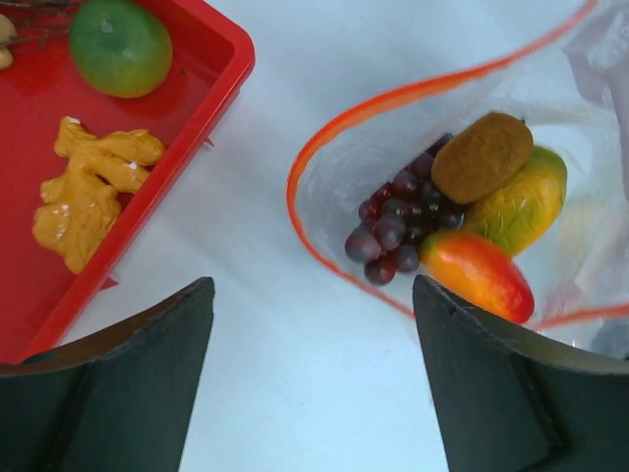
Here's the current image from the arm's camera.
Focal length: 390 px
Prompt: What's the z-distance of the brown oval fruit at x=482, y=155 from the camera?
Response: 10.1in

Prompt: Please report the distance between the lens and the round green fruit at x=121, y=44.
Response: 11.2in

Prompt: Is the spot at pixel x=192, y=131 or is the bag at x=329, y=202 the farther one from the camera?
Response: the bag at x=329, y=202

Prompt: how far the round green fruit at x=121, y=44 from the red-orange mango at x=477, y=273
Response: 11.8in

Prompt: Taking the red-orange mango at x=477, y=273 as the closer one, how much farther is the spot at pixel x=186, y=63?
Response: 3.4in

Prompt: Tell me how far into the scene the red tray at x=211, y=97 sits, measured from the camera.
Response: 10.6in

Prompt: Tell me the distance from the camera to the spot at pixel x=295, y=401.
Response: 13.9in

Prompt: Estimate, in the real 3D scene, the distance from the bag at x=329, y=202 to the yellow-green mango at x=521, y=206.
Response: 6.3in

